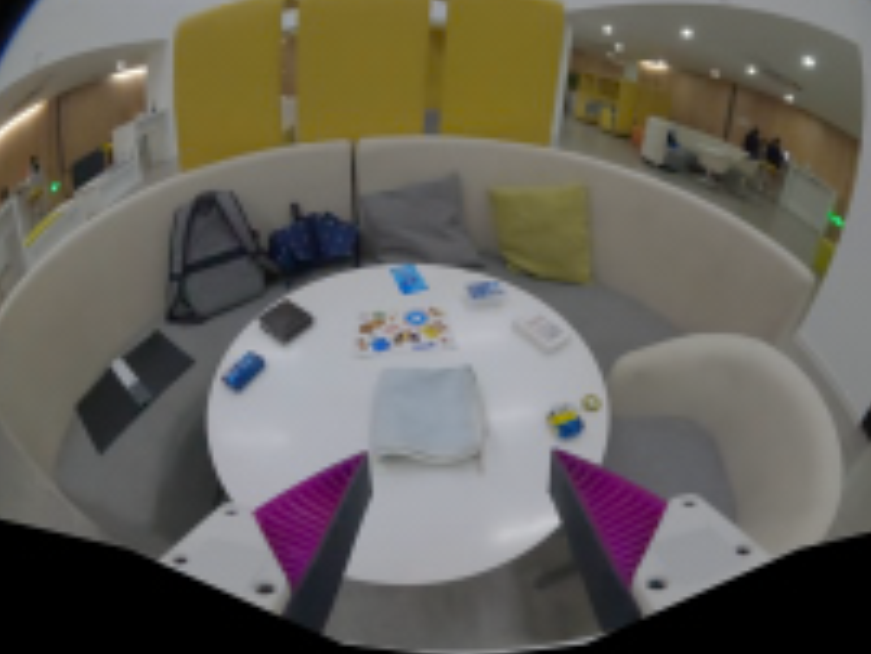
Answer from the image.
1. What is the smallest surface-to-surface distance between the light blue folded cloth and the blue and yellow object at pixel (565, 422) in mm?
115
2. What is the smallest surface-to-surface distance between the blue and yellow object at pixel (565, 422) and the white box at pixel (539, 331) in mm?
168
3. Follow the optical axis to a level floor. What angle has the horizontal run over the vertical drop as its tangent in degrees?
50
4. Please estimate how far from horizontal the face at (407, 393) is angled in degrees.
3
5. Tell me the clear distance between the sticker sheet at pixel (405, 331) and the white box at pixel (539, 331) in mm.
146
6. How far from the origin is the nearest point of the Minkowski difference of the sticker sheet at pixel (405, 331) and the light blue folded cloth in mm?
74
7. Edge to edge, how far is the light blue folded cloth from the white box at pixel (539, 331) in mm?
170
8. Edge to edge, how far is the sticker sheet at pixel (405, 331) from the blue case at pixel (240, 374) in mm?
204
